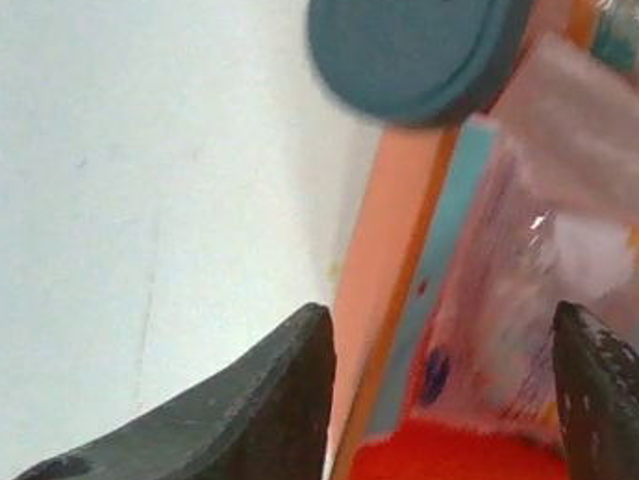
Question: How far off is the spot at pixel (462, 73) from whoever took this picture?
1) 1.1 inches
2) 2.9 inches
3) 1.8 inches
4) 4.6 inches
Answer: 4

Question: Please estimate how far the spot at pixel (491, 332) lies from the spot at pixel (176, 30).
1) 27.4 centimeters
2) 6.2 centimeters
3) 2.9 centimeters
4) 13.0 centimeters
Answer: 4

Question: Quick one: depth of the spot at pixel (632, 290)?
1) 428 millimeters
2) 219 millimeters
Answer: 2

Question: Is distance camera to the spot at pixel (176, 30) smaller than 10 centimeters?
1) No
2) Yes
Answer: 1

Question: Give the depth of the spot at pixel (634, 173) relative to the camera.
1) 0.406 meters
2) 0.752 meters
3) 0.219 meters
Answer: 3

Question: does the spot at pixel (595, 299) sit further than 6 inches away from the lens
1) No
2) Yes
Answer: 2

